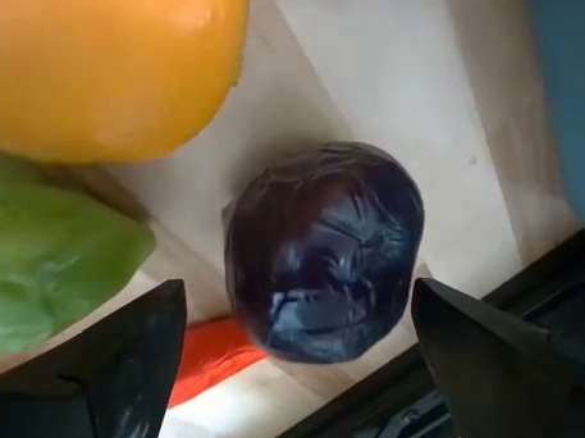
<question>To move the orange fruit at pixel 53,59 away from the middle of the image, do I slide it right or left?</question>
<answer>left</answer>
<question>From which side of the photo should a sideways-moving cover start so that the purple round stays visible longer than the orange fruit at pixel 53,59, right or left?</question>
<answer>left</answer>
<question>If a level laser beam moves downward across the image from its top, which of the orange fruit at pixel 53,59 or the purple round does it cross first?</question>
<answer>the orange fruit</answer>
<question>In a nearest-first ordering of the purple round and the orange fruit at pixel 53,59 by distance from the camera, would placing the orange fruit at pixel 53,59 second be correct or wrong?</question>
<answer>wrong</answer>
